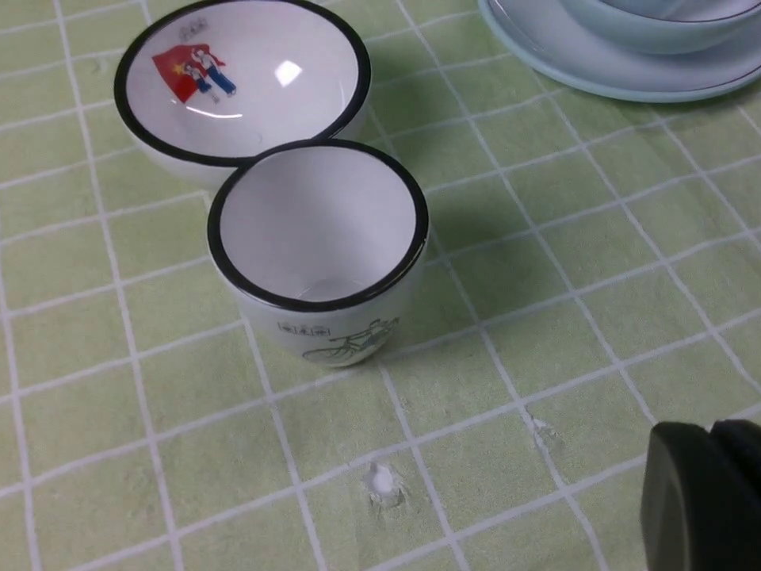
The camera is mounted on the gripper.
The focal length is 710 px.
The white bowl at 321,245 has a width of 8 cm.
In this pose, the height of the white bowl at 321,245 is 8 cm.
